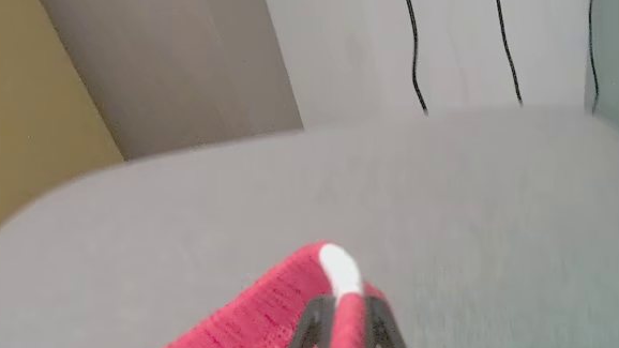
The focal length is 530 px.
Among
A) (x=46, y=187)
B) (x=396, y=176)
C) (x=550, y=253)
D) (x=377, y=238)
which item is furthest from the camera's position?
(x=46, y=187)

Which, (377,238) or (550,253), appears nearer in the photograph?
(550,253)

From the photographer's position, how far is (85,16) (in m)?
0.70

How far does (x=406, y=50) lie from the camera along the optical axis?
2.986 ft

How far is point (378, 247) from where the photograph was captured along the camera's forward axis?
29.7cm

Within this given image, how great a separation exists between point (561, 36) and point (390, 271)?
74.9 cm

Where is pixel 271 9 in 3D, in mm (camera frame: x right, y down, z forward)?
(-59, -263, 918)

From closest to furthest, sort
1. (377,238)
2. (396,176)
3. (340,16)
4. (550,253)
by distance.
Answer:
(550,253) < (377,238) < (396,176) < (340,16)

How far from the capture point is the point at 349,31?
3.007ft

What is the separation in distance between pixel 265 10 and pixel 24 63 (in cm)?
39.6

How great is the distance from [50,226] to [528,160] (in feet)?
1.20

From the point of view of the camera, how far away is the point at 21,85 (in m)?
0.62

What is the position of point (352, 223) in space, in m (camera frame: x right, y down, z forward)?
(0.027, 0.031, 0.324)

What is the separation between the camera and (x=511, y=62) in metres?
0.88

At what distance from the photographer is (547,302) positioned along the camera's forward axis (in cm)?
23.9

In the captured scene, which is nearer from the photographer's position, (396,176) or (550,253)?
(550,253)

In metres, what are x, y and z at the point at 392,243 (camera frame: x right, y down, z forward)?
(0.048, 0.040, 0.299)

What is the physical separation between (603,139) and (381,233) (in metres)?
0.18

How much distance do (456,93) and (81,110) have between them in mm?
588

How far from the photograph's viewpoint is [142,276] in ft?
1.05

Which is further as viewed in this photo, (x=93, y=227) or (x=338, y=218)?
(x=93, y=227)

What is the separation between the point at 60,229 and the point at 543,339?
0.36m

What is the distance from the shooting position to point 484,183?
337 millimetres
